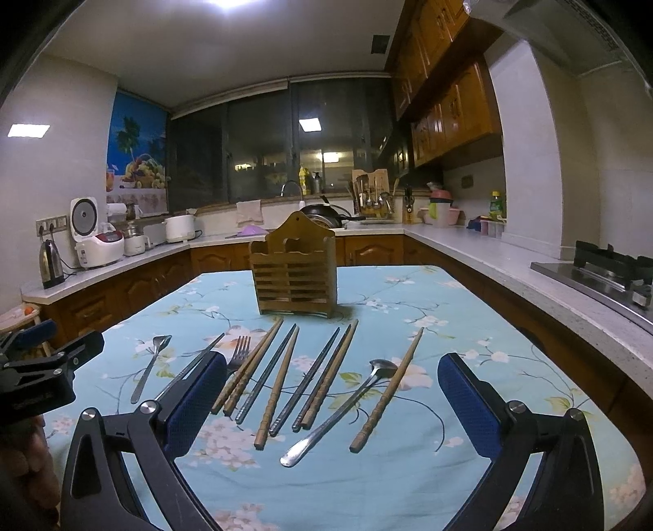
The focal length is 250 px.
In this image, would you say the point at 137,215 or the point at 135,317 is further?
the point at 137,215

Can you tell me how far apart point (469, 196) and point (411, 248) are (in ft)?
2.401

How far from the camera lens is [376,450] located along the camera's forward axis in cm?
16.8

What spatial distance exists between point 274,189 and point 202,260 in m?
0.923

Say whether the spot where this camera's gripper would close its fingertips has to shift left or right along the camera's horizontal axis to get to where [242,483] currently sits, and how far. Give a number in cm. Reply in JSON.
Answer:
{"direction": "left", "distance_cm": 6.8}

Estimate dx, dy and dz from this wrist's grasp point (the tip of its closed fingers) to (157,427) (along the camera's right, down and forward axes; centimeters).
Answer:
(-5.3, 0.7, -7.7)

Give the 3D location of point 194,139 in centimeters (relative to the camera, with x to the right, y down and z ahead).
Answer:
(-137.3, -141.1, 195.1)

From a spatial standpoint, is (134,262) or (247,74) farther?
(247,74)

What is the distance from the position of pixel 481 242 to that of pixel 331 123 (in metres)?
1.716

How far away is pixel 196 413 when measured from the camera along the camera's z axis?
0.070 m

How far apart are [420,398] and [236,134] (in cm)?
247.8

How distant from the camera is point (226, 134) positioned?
1.945 m

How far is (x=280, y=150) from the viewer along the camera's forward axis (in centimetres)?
198.1

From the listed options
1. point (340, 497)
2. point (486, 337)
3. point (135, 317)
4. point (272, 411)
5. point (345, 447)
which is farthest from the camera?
point (135, 317)

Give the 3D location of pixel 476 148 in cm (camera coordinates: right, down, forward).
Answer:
(74.0, -67.9, 100.3)

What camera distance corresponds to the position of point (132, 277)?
39.14 inches

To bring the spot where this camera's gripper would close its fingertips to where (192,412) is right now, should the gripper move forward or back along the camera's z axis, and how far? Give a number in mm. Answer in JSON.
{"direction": "back", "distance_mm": 62}

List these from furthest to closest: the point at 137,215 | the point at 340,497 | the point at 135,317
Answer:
the point at 137,215
the point at 135,317
the point at 340,497

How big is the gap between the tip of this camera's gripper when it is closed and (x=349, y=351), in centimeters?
20.3

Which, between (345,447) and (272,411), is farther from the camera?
(272,411)

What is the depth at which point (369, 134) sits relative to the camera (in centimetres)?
189.7

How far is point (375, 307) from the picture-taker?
1.498 feet

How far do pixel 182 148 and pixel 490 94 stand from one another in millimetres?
2601

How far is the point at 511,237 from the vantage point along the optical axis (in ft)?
2.572

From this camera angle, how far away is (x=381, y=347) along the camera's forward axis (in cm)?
32.5

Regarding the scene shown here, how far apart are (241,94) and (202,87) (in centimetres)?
40.5

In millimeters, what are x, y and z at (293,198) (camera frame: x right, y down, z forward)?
(-303, -649, 1910)
